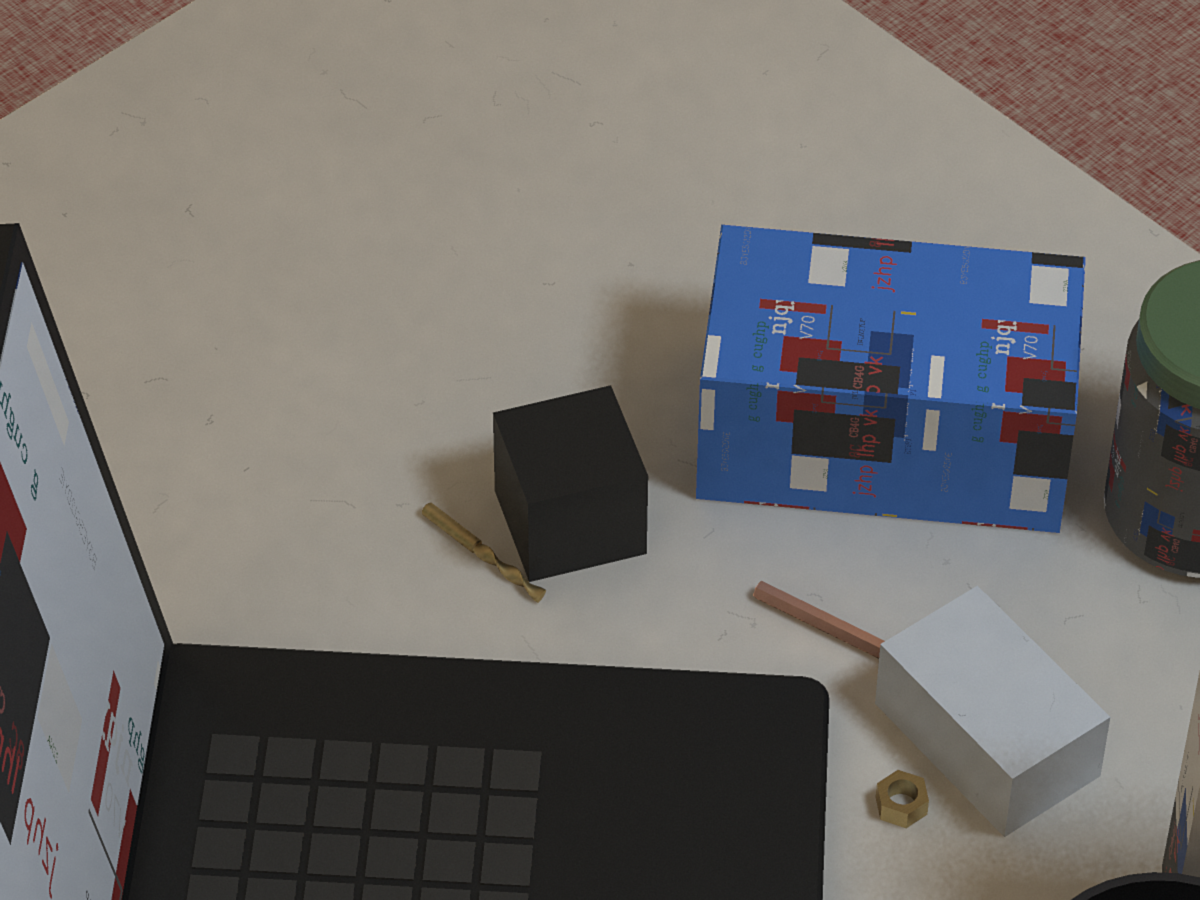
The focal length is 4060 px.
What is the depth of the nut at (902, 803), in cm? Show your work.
Actual size ≈ 1.9 cm
Edges: (902, 771), (902, 826)
Apparent size = 826 - 771 = 55 px
Depth = focal length × actual size / apparent size = 4060 × 1.9 / 55 = 140.3 cm
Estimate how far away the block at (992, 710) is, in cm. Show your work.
Actual size ≈ 7.8 cm
Edges: (910, 626), (1072, 792)
Apparent size = √((1072 - 910)² + (792 - 626)²) = 232 px
Depth = focal length × actual size / apparent size = 4060 × 7.8 / 232 = 136.5 cm
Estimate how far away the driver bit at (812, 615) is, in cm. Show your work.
Actual size ≈ 4.9 cm
Edges: (755, 587), (879, 648)
Apparent size = √((879 - 755)² + (648 - 587)²) = 138 px
Depth = focal length × actual size / apparent size = 4060 × 4.9 / 138 = 144.2 cm
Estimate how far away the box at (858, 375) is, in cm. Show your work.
Actual size ≈ 12.9 cm
Edges: (702, 361), (1077, 395)
Apparent size = √((1077 - 702)² + (395 - 361)²) = 377 px
Depth = focal length × actual size / apparent size = 4060 × 12.9 / 377 = 138.9 cm
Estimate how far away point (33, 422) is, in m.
1.24
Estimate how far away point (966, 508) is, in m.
1.43
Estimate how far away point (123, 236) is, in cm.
152.9
